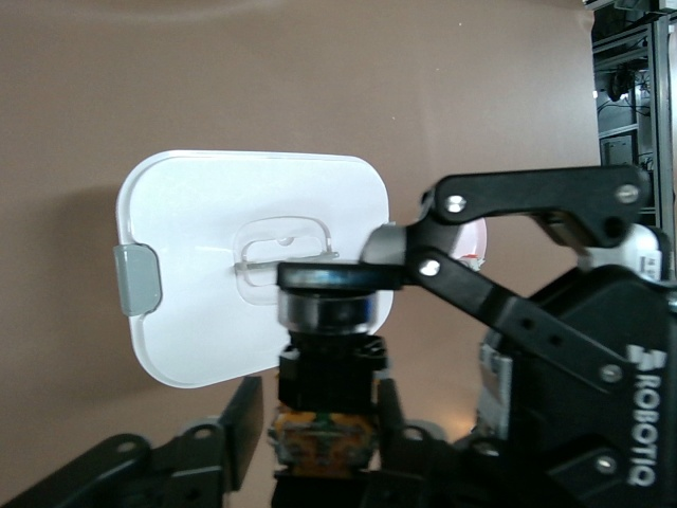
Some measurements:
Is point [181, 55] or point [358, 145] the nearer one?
point [181, 55]
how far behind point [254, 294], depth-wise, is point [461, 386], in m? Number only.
0.456
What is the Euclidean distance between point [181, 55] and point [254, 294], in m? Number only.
0.336
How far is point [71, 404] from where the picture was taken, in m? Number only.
0.477
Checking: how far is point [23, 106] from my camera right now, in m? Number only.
0.439
